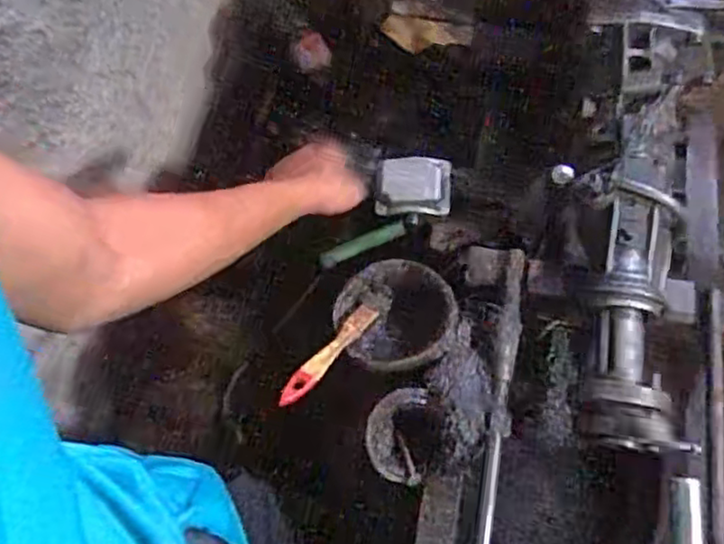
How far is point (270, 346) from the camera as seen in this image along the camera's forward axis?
0.749 m

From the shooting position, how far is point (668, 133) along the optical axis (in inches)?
24.60

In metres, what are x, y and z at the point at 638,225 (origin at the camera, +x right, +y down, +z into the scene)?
(0.267, -0.045, 0.611)

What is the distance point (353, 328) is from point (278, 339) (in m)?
0.102

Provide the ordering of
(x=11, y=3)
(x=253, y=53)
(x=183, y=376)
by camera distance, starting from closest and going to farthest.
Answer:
1. (x=183, y=376)
2. (x=11, y=3)
3. (x=253, y=53)

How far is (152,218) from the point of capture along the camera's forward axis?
48.8 cm

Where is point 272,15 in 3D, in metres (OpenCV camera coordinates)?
(-0.198, -0.572, 1.412)

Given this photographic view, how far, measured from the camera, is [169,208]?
500 millimetres

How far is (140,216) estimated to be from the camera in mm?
481

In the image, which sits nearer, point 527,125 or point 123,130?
point 527,125

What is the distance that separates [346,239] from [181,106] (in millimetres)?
768

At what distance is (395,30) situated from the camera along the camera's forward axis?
57.40 inches

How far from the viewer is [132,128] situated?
1.192m

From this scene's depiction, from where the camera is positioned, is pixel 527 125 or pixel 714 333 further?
pixel 527 125

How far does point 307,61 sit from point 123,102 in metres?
0.473

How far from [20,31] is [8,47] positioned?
31 mm

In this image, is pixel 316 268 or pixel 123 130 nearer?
pixel 316 268

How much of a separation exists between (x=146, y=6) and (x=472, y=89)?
2.091ft

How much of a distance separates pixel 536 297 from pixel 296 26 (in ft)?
3.346

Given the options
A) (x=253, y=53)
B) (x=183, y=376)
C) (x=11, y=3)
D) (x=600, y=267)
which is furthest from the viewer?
(x=253, y=53)

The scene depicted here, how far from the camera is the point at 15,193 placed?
13.06 inches

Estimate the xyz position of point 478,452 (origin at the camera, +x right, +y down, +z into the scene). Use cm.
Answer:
(11.1, 16.7, 63.6)

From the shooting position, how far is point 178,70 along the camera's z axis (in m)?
1.328
